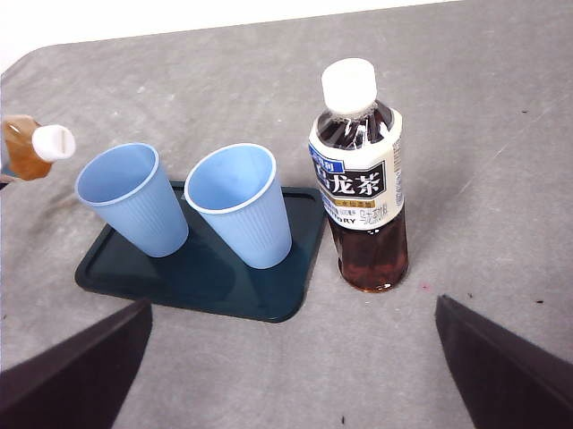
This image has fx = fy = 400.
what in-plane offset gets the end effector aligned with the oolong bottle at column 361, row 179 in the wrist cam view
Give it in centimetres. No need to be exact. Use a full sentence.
Before approaching the oolong bottle at column 361, row 179, the arm must first move 4 centimeters right and 0 centimeters up.
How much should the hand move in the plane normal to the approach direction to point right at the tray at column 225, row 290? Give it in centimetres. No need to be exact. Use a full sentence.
To line the gripper up with the tray at column 225, row 290 in its own frame, it should move 7 centimeters left and 14 centimeters down.
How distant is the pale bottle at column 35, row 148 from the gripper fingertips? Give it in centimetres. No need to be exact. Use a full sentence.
The pale bottle at column 35, row 148 lies roughly 37 centimeters from the fingertips.
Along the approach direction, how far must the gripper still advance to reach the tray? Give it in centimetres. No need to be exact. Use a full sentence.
The fingertips would draw even with the tray after a forward move of 24 centimeters.
